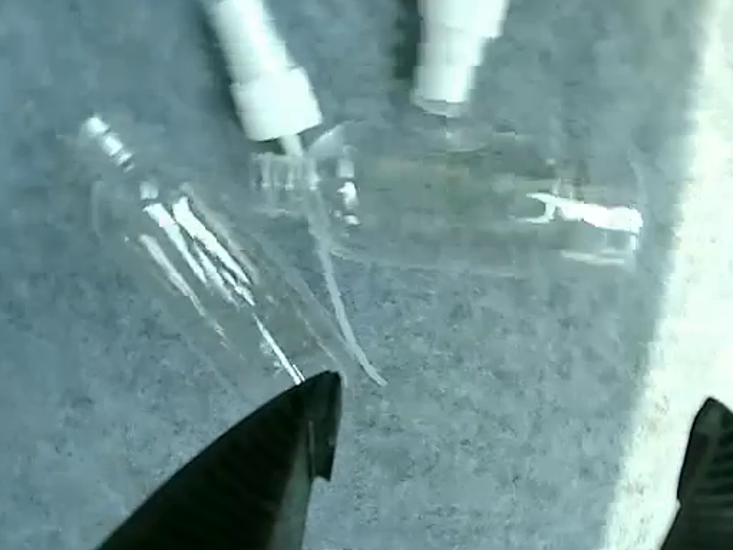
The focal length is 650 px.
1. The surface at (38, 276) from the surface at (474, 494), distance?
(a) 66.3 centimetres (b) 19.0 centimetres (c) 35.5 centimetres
b
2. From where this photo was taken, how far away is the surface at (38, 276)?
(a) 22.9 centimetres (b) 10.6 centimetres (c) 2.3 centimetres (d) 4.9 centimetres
a
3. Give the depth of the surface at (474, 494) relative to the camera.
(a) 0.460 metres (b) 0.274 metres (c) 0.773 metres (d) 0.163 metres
b
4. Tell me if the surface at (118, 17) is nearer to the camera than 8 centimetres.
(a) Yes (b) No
b
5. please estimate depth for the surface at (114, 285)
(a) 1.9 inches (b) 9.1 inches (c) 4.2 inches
b
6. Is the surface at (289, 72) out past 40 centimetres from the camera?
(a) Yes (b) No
b
